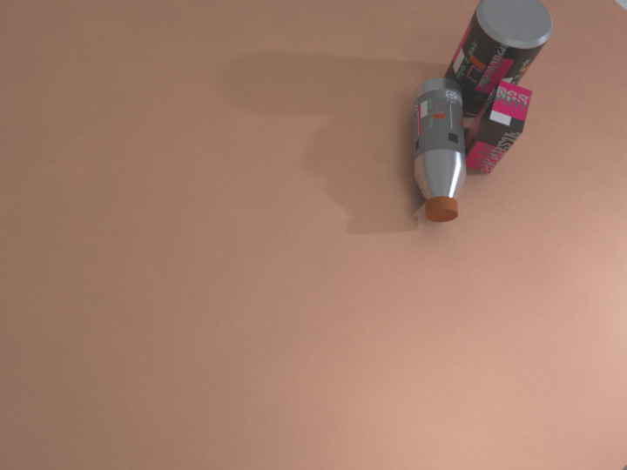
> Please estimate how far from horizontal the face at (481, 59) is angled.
90 deg
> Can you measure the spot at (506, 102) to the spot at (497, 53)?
5 cm
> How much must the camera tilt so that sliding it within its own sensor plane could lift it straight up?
66 deg
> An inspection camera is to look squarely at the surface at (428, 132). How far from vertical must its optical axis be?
41 deg
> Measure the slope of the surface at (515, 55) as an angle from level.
90 deg
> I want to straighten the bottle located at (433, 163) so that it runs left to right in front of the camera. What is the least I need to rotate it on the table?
86 deg
